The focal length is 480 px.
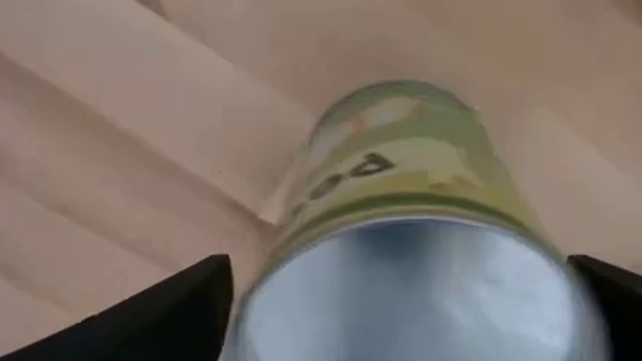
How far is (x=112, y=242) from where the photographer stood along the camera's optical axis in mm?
194

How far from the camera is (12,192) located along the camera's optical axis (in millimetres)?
191

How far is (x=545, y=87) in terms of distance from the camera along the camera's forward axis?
151 mm

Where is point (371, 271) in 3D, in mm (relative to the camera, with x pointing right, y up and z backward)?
(9, -16, -84)

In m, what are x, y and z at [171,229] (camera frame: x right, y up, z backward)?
(-0.057, -0.019, -0.189)

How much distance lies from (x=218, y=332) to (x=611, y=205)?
0.14 m

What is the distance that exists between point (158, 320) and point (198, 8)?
109 millimetres

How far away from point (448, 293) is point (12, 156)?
17.1 centimetres

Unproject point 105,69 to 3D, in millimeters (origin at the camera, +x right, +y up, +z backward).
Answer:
(-71, 37, -166)

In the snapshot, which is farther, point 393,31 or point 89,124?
point 89,124

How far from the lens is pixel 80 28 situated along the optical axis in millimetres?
162

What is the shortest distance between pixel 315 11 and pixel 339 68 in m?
0.02

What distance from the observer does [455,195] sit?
8.0 cm

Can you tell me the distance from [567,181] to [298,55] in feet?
0.34

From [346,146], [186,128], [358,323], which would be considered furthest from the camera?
[186,128]

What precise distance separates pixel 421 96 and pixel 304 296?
0.08 metres

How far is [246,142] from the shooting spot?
0.17 meters

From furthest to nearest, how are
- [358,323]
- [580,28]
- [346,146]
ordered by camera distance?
[580,28]
[346,146]
[358,323]

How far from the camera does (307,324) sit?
3.44 inches

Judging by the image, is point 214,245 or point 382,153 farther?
point 214,245

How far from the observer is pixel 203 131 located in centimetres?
17.1

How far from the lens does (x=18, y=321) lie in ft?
0.72

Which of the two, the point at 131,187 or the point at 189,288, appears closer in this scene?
the point at 189,288
